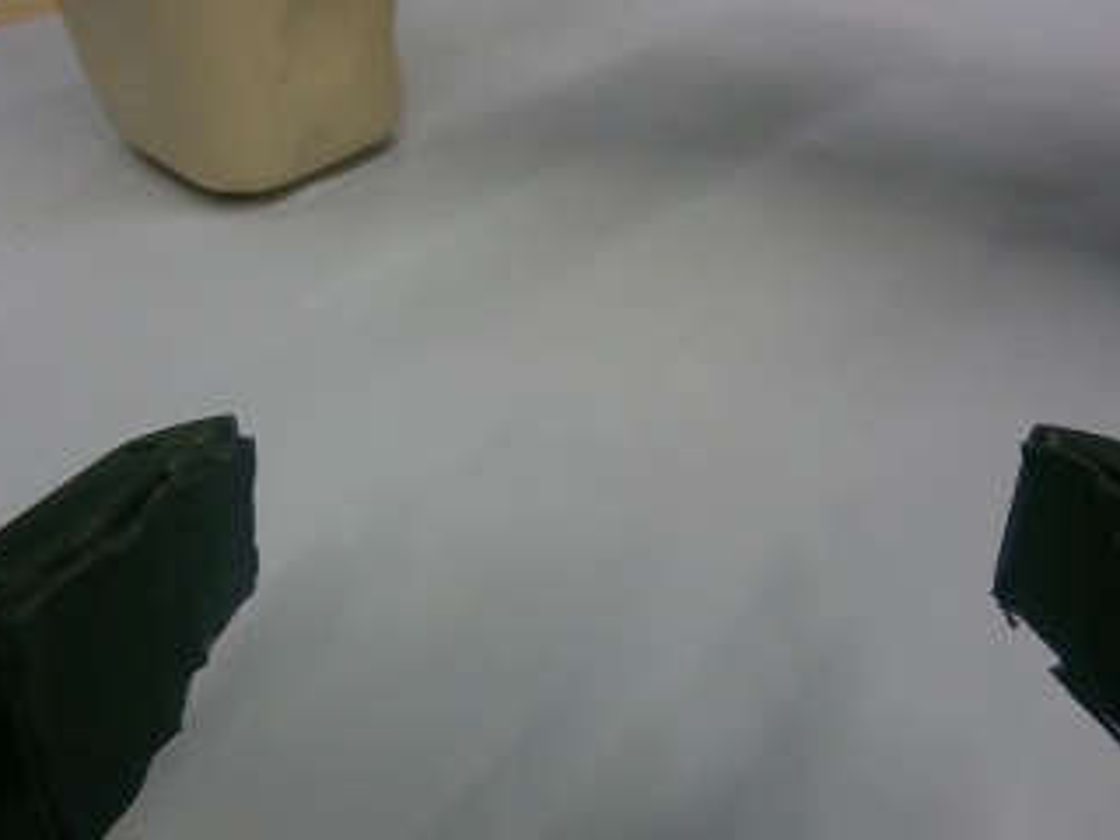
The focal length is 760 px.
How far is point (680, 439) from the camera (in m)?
0.190
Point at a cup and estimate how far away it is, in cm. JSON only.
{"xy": [243, 78], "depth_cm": 21.6}
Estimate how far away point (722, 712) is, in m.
0.144
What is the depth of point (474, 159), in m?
0.276
